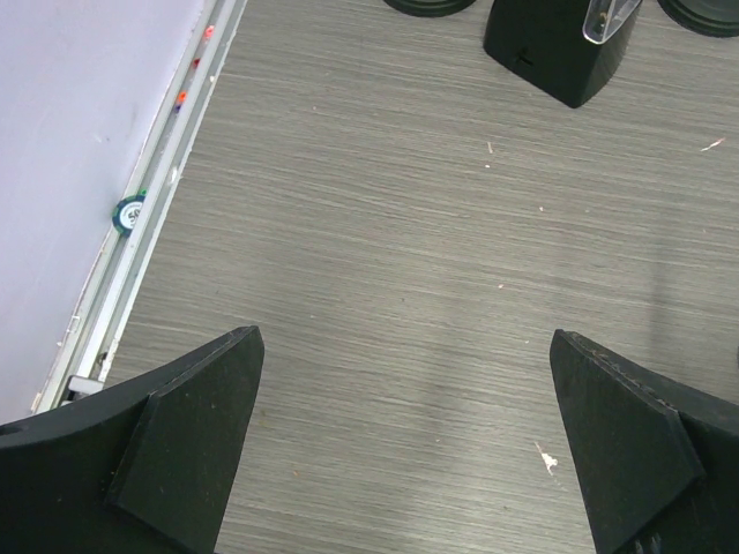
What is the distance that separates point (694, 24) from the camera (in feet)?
1.36

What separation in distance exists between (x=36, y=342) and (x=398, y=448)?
0.30 m

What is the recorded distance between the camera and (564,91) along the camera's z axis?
39.8 centimetres

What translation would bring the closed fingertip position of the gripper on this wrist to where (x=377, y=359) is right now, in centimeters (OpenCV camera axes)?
(-0.4, 4.1, 21.3)

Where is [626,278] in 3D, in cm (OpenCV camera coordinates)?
(19.5, 0.1, 36.2)

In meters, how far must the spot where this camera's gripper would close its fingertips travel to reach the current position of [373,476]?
0.22

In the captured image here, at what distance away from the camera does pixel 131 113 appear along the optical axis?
463 millimetres

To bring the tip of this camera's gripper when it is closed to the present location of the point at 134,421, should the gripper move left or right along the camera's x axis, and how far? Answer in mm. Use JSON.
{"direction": "left", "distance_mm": 49}

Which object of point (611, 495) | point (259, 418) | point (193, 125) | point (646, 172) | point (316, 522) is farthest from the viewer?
point (193, 125)

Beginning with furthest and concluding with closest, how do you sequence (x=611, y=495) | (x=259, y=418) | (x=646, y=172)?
(x=646, y=172) → (x=259, y=418) → (x=611, y=495)

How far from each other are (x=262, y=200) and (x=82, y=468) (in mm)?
350

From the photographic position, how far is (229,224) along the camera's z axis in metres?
0.40

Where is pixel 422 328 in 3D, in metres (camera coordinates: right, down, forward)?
(0.039, 0.038, 0.366)

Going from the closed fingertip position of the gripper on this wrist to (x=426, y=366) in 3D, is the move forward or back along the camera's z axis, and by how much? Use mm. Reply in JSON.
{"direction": "forward", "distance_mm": 208}

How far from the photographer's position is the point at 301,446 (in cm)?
35.0

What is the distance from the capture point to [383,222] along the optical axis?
39.3 centimetres

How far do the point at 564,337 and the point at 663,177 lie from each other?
32.2 cm

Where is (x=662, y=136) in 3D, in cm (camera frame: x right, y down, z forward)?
(24.4, -11.7, 39.3)

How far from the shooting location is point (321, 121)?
1.393ft

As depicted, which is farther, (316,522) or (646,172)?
(646,172)

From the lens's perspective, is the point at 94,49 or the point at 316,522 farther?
the point at 94,49

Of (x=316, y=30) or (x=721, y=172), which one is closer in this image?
(x=721, y=172)

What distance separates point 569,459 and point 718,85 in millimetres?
342

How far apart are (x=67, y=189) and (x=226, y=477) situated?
370 mm

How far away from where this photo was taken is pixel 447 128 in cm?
41.2

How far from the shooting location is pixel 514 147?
0.40 m

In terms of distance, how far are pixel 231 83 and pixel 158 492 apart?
0.41 meters
